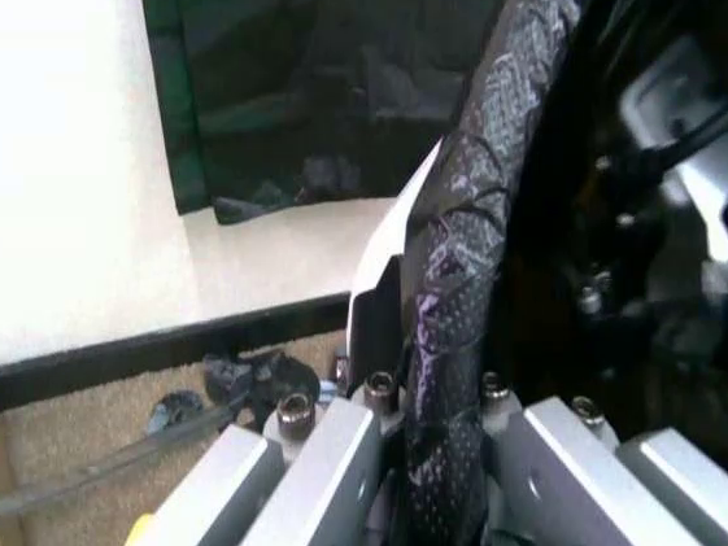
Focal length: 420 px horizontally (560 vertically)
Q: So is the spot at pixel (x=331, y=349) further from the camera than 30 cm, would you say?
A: yes
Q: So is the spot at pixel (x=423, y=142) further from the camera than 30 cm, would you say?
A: yes
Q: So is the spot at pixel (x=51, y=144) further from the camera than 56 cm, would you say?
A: no
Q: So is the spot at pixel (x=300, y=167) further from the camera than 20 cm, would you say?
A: yes
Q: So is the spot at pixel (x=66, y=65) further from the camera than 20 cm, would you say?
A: yes
